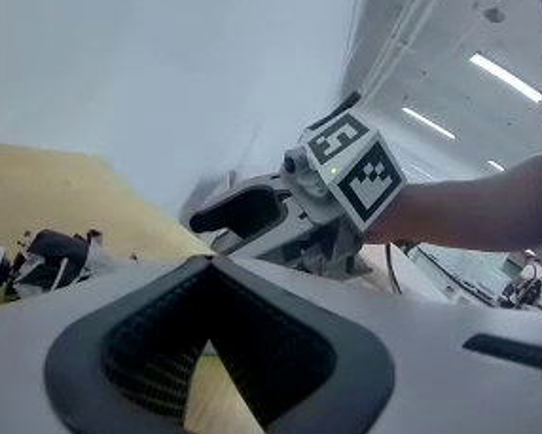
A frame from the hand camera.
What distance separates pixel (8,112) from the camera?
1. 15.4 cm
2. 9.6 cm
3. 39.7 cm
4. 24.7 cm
4
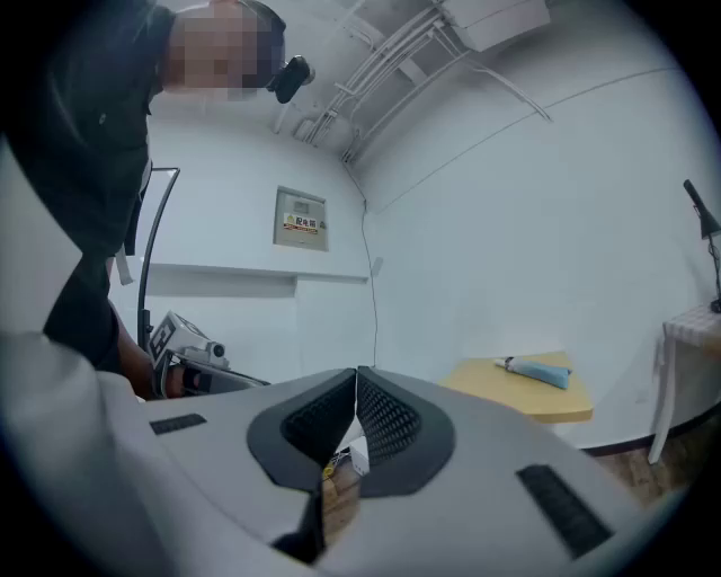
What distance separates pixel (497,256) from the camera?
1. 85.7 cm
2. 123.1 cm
1
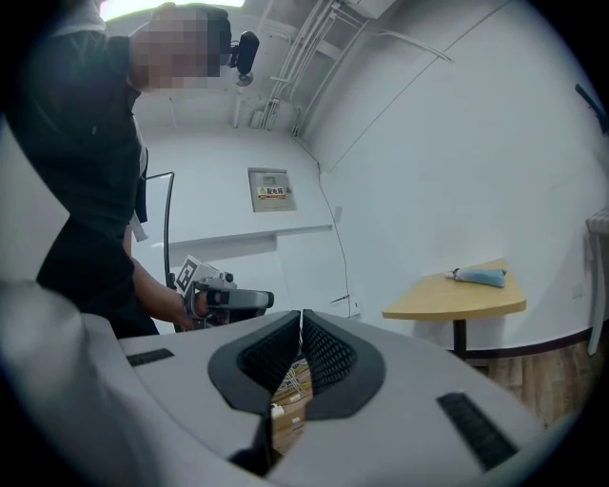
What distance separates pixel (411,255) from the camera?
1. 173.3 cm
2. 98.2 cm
2
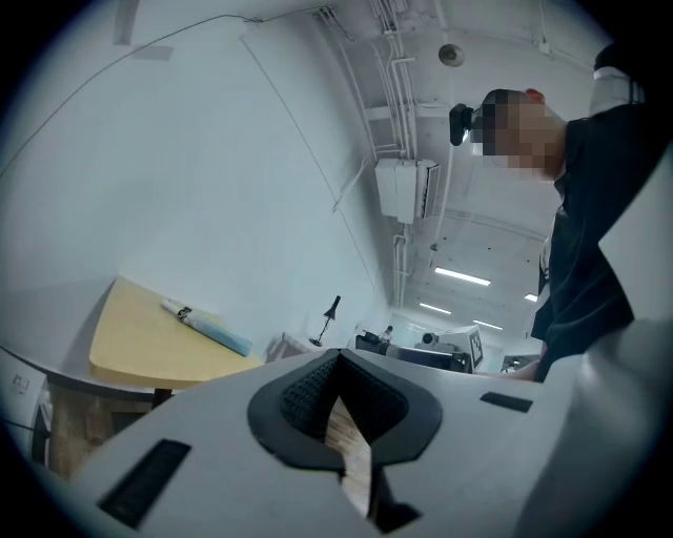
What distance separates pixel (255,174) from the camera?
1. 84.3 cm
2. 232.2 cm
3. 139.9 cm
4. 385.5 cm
1
